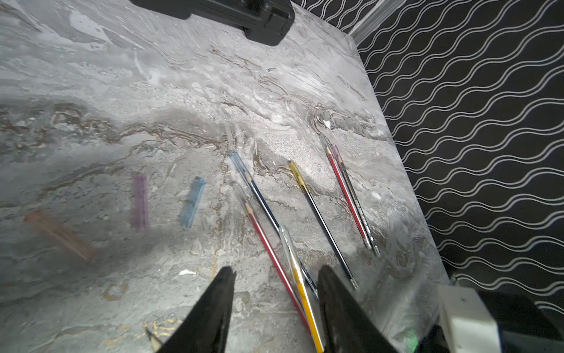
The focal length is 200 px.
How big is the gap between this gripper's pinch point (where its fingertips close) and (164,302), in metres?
0.127

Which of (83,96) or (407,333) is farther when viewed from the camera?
(407,333)

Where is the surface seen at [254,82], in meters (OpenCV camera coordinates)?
(-0.036, -0.125, 0.309)

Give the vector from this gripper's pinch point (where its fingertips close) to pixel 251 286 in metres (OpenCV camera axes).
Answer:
(-0.027, 0.067, 0.113)

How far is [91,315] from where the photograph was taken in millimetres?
138

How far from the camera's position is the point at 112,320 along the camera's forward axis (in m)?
0.143

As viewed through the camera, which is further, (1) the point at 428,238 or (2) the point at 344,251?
(1) the point at 428,238

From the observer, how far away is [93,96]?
17.9cm

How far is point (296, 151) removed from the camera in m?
0.315

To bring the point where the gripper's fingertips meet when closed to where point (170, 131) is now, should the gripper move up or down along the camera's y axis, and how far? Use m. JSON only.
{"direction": "up", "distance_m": 0.086}

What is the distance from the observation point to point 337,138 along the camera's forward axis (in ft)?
1.299

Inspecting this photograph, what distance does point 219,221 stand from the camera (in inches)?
8.25

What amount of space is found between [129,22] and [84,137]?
0.460 ft

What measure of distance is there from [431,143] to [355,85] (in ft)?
0.838

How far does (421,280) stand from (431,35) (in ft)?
1.894

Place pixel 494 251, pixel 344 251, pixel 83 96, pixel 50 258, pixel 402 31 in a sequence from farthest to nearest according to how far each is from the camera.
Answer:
pixel 402 31
pixel 494 251
pixel 344 251
pixel 83 96
pixel 50 258

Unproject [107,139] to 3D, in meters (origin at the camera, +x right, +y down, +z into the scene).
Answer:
(-0.151, -0.023, 0.175)

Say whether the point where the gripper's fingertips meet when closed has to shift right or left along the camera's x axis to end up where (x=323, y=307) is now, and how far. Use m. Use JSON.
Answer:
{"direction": "right", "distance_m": 0.021}

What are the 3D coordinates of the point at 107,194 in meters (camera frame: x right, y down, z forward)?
(-0.141, 0.021, 0.163)

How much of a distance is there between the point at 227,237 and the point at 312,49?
429 mm

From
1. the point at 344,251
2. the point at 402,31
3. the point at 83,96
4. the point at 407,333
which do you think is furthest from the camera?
the point at 402,31

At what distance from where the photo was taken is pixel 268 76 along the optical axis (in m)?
0.332

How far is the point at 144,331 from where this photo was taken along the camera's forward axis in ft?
0.495

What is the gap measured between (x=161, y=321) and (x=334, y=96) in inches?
17.64

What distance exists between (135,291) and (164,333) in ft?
0.130

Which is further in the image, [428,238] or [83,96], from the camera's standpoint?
[428,238]

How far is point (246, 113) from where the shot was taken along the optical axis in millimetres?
279
